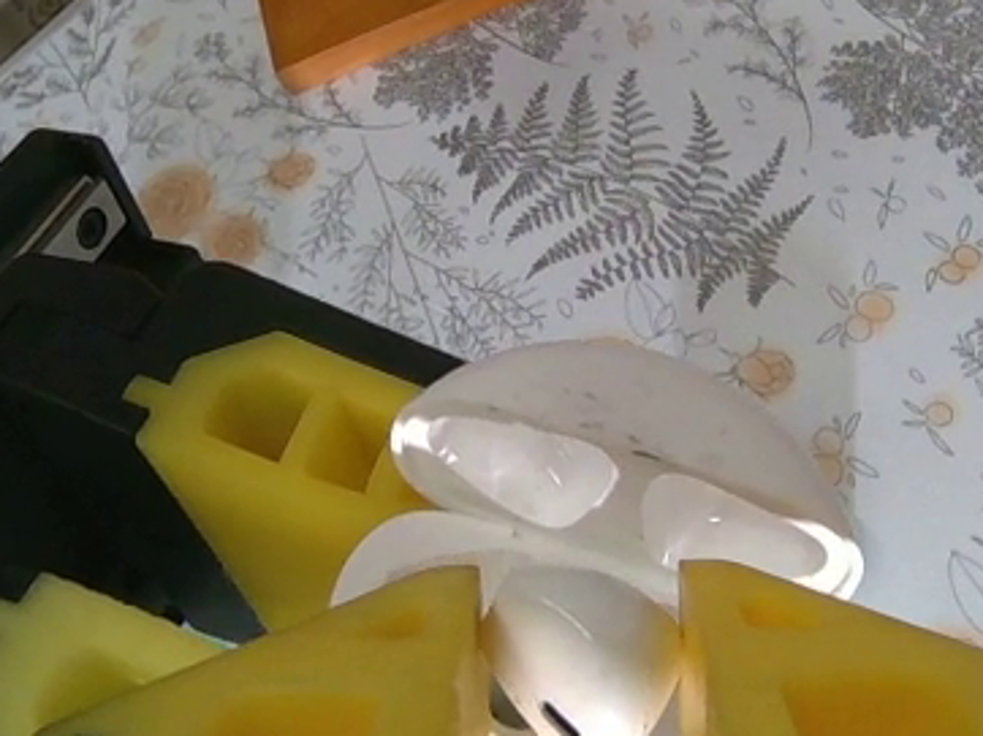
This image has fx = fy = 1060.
How far are you from the pale white earbud at (587, 661)? Measure from the fingertips. Answer: 1.0cm
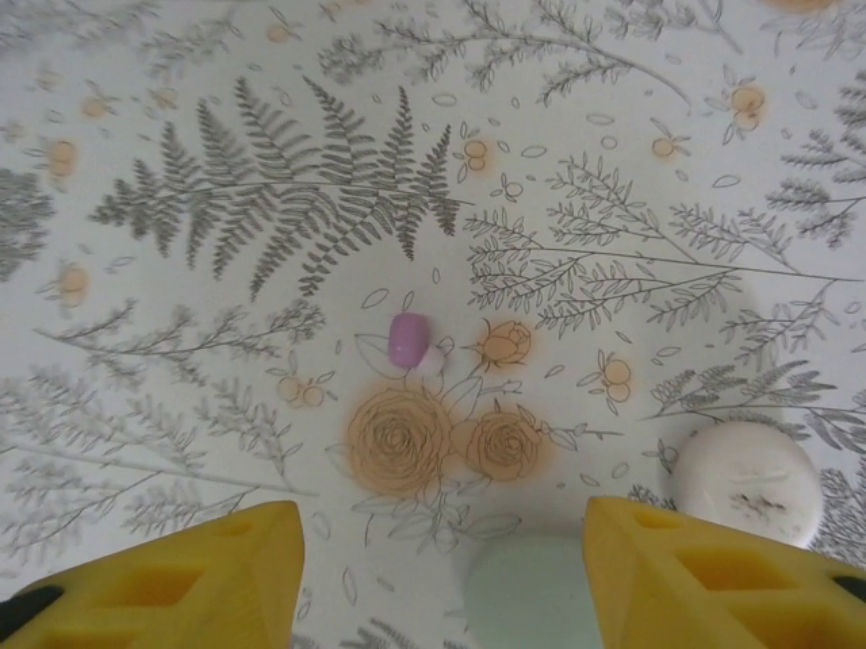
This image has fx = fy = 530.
How far are you from the tiny lilac earbud? Measure from the fingertips. Answer: 11.0cm
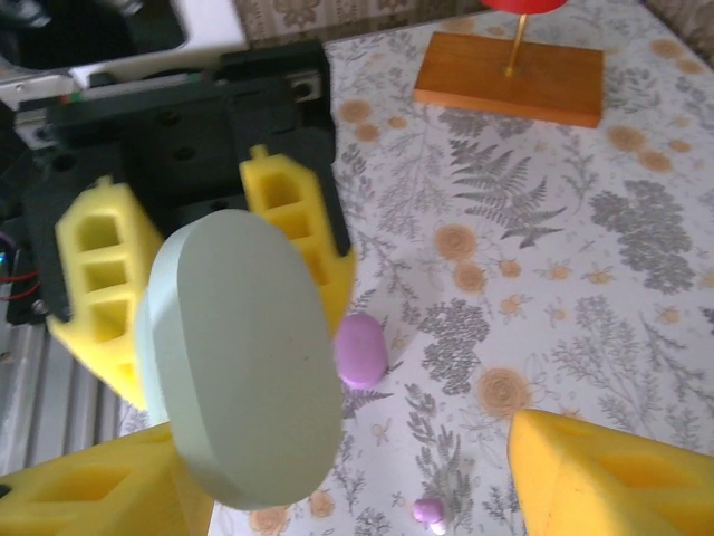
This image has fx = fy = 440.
How far are you from the lilac pebble? Measure from the fingertips. Answer: 25.5cm
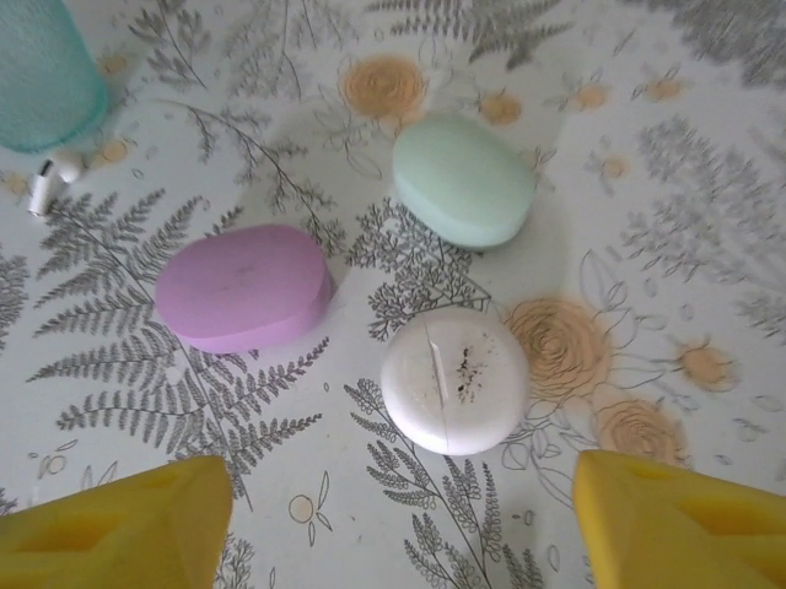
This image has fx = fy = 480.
How far are you from the lilac oval case at (243, 288)? Measure from the fingertips. Answer: 9.3cm
